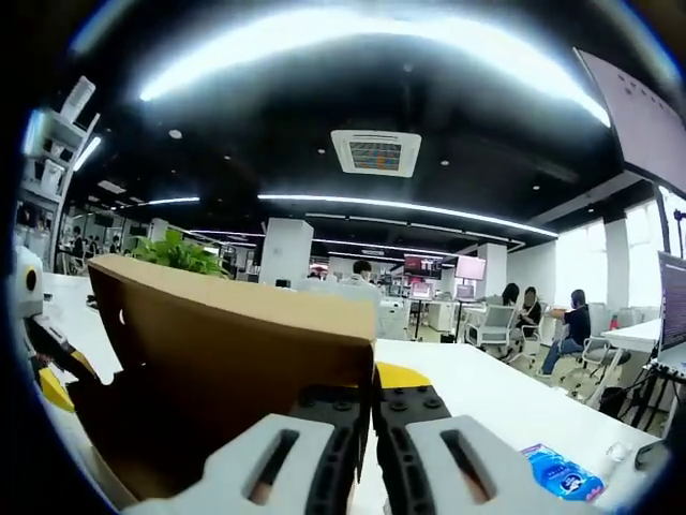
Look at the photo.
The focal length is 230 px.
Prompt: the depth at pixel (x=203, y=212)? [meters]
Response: 4.537

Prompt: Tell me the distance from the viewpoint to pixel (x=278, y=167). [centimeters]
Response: 301.7

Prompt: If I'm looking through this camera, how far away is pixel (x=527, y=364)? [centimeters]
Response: 253.2

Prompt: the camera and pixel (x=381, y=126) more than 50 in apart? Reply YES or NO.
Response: YES.

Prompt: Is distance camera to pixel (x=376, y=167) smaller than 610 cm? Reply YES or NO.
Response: YES.

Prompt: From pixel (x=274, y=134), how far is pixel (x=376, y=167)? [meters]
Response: 1.362

